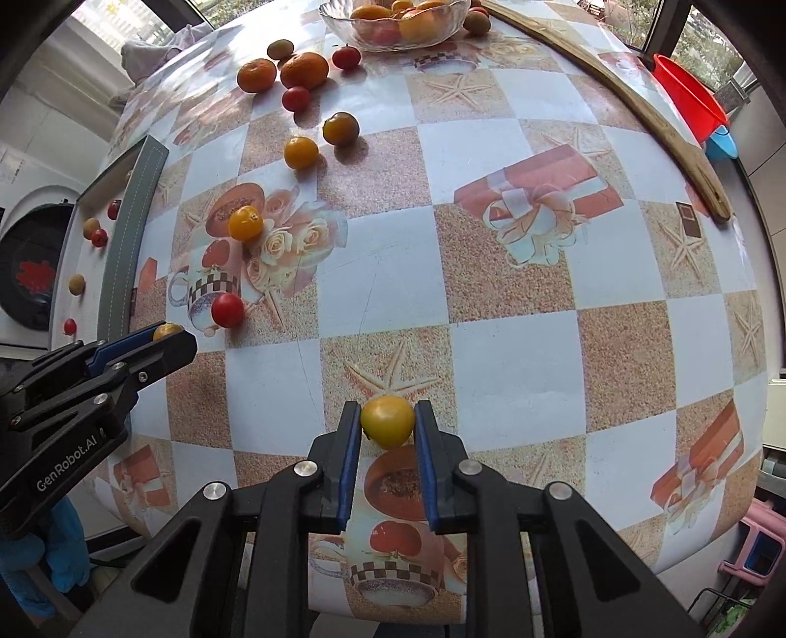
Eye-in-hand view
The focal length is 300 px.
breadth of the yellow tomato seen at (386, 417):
21 millimeters.
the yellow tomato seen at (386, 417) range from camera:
108 millimeters.
